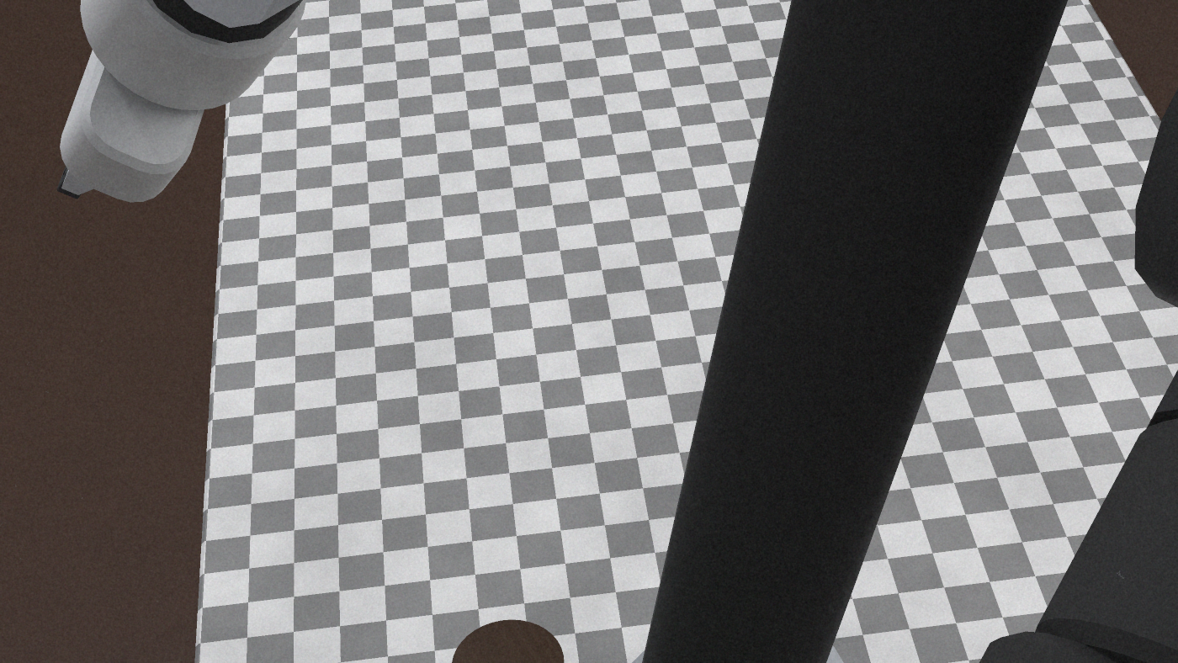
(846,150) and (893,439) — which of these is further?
(893,439)

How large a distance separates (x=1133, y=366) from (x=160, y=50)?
57.6cm

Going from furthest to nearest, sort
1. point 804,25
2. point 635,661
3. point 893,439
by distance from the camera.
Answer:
point 635,661 > point 893,439 > point 804,25

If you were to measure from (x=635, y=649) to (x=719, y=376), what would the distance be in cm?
37.8

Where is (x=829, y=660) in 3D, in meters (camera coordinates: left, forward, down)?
(-0.088, 0.695, 0.121)

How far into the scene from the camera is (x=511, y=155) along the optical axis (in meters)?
1.189

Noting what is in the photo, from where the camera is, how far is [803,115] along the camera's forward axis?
0.450 metres

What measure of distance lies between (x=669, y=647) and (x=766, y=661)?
0.037 meters

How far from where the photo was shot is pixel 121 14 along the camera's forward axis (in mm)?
661

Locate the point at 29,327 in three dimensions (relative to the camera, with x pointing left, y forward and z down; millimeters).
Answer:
(651, 2201, -4)

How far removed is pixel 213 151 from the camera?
8.026 feet

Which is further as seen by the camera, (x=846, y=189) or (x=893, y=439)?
(x=893, y=439)

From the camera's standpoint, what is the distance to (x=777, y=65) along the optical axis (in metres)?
0.467

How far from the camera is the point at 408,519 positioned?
95.8cm

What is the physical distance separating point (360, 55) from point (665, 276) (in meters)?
0.319

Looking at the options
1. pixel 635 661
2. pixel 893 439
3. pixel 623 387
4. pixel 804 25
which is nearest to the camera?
pixel 804 25

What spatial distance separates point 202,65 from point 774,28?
0.679 metres

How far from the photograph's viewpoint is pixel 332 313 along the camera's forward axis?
1083 mm

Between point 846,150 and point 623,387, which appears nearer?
point 846,150

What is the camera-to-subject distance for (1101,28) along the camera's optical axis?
4.136 ft

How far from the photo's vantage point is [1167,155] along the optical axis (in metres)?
0.360

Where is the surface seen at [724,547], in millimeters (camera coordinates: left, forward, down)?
(-41, 571, 65)

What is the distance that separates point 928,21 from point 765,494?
17.7 centimetres
